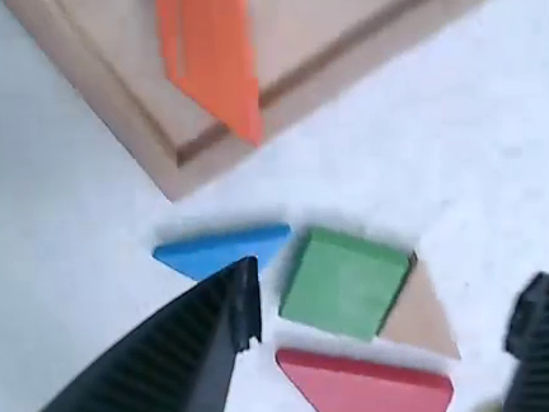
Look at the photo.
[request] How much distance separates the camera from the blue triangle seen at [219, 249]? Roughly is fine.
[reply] 20 cm
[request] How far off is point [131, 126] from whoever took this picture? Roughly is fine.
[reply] 18 cm
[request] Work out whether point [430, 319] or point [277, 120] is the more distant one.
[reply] point [430, 319]
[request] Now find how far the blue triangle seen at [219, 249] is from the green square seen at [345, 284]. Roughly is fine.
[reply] 4 cm
